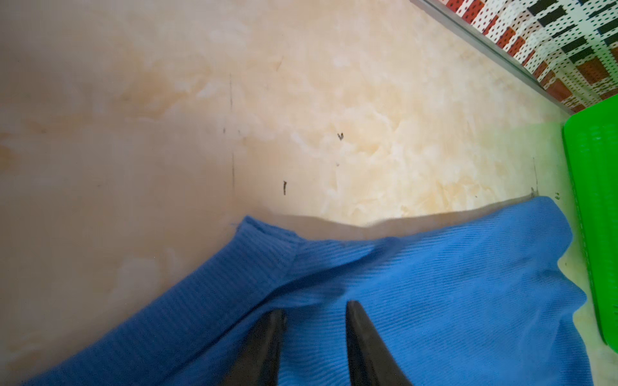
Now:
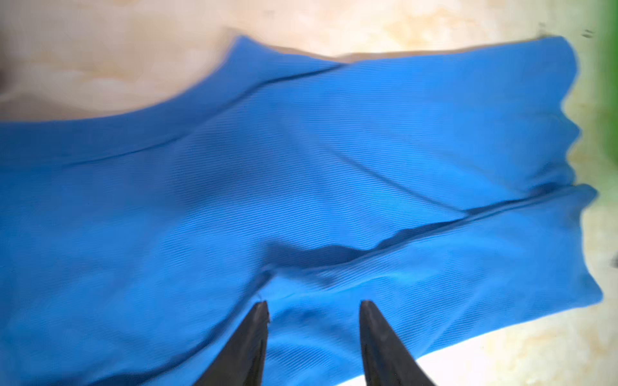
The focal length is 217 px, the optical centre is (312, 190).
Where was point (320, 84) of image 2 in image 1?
[356, 287]
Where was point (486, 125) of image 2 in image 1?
[512, 304]
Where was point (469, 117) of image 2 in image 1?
[499, 298]
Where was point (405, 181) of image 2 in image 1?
out of view
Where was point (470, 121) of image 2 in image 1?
[500, 303]
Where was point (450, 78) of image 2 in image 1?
[479, 253]
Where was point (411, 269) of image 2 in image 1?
out of view
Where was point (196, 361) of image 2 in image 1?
out of view
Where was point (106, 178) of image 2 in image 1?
out of view
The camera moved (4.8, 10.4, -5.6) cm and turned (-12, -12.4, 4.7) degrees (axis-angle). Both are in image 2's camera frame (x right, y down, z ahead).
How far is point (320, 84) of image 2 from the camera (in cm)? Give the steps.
In image 1: (356, 287)
Lens distortion: small, but non-square pixels can throw off triangulation
Estimated depth ≈ 17.8 cm
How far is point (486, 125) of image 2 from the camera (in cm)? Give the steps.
In image 1: (512, 304)
Lens distortion: small, but non-square pixels can throw off triangulation
Estimated depth ≈ 22.2 cm
